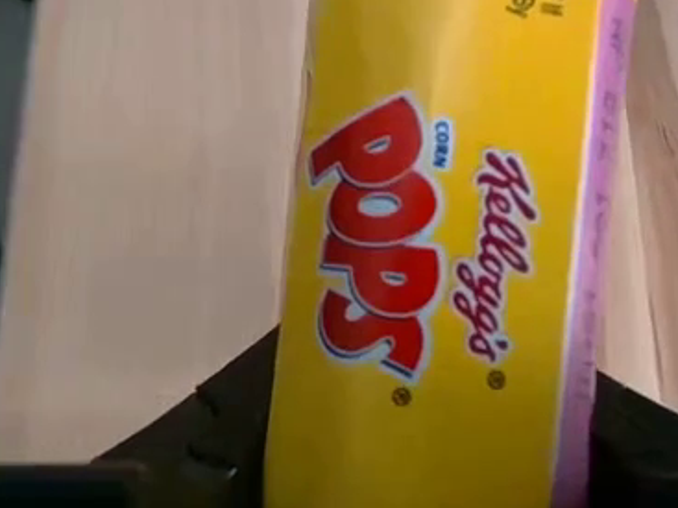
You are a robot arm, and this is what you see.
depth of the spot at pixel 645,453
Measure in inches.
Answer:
approx. 2.3 inches
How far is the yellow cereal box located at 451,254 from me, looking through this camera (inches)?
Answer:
approx. 2.5 inches
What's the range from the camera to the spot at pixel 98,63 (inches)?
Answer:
approx. 9.4 inches
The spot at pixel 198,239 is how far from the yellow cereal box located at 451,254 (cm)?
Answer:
approx. 17.1 centimetres
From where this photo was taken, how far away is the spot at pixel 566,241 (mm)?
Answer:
approx. 65 millimetres
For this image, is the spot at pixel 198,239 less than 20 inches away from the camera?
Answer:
yep
